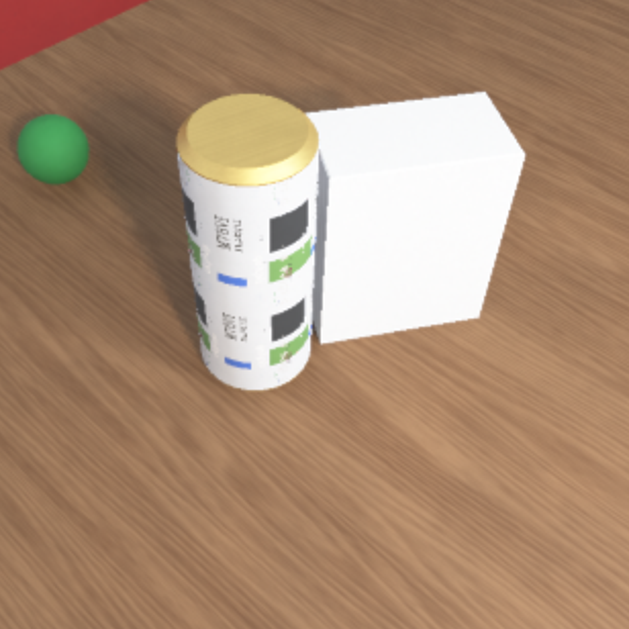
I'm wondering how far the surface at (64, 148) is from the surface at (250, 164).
0.21 m
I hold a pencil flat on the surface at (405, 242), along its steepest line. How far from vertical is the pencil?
0 degrees
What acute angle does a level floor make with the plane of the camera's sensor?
40 degrees
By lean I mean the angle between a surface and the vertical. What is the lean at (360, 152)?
90 degrees
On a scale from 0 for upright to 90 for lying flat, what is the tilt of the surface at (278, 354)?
0 degrees
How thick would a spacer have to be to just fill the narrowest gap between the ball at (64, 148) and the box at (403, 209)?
0.14 m
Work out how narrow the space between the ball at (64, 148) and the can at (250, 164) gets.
0.13 m
